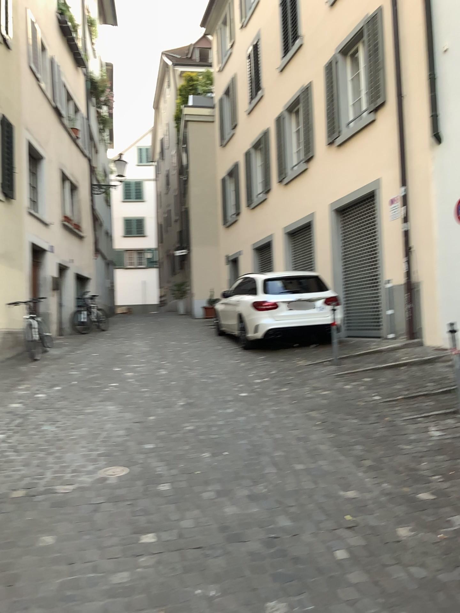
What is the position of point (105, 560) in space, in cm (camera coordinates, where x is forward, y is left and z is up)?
(243, 60, -121)

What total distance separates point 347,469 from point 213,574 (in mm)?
1477

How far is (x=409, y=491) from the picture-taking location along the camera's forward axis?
3141mm

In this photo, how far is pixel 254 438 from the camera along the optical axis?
4176 millimetres

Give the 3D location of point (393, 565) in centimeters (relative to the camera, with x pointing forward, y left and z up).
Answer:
(236, -74, -120)

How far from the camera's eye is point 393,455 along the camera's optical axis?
375 cm

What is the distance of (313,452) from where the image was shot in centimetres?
382

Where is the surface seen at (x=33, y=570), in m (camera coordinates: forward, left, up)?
(2.36, 0.91, -1.22)

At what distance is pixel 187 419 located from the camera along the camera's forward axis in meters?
4.72

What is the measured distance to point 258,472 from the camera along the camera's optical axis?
136 inches

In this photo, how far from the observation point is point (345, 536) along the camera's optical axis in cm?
261

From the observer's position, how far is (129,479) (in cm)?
336

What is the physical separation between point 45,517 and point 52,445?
1212 millimetres

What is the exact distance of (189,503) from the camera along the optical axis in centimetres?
301
